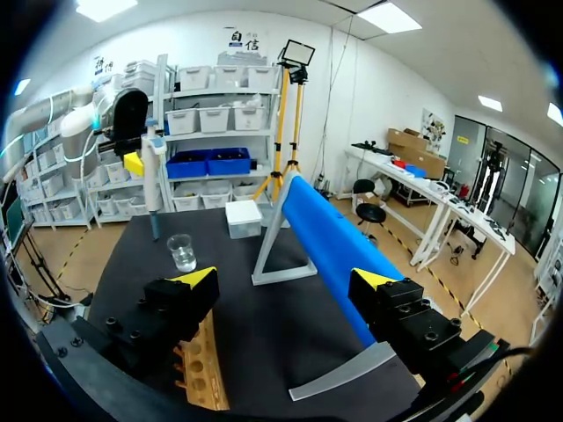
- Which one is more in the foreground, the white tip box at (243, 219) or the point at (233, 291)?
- The point at (233, 291)
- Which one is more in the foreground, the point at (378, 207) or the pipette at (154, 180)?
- The pipette at (154, 180)
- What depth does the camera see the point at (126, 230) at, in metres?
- 0.509m
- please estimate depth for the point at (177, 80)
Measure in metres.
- 1.458m
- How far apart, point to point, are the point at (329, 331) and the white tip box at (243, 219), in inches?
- 15.4in
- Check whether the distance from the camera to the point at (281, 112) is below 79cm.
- No
